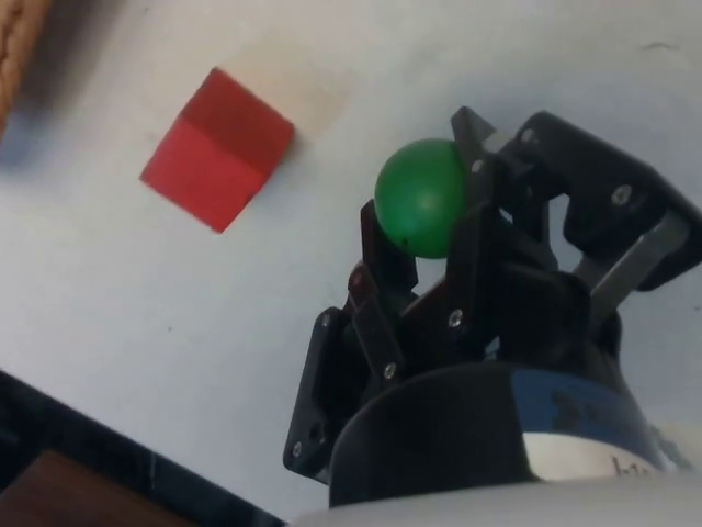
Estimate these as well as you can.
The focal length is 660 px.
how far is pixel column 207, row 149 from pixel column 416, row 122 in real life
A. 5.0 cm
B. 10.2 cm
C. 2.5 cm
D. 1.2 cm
B
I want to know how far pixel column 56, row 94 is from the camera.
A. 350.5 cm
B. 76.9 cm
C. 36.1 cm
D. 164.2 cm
C
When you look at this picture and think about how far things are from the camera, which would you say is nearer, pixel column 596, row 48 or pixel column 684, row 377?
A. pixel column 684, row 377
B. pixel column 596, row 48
B
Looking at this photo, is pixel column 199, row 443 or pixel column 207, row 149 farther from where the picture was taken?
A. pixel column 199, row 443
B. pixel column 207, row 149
A
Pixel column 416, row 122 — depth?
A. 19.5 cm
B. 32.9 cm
B
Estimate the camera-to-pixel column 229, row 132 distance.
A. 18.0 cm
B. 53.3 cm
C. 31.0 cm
C
